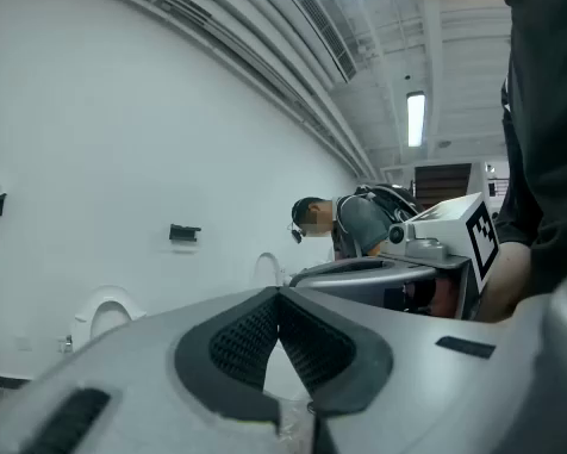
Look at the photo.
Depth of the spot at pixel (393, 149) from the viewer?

115.9 inches

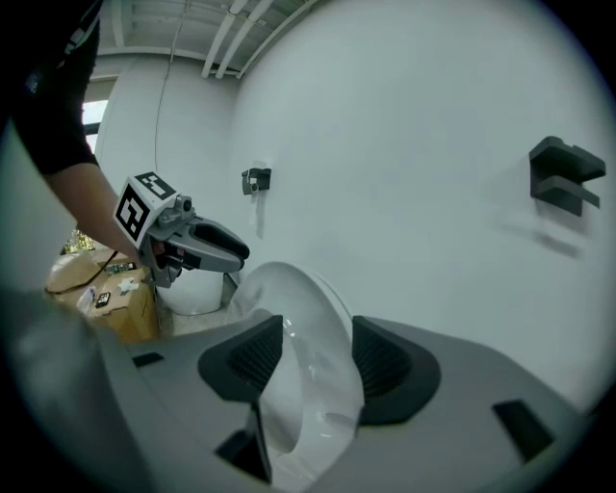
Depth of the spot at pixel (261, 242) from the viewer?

35.8 inches

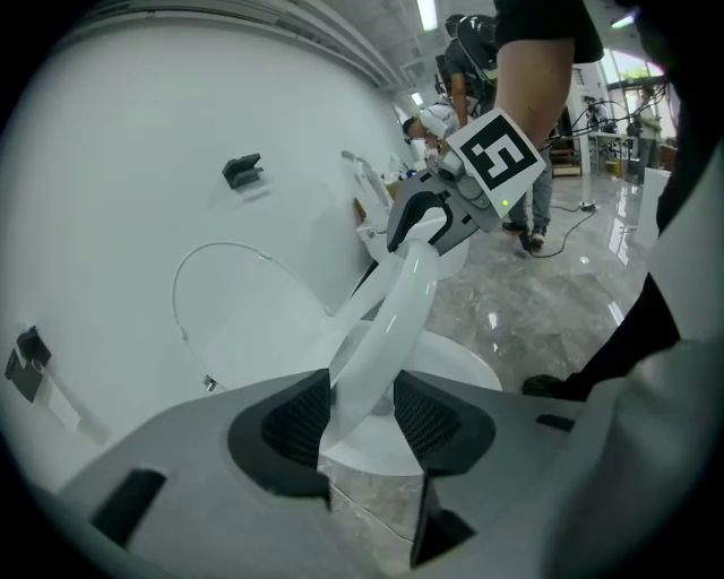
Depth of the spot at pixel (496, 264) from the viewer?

39.3 inches

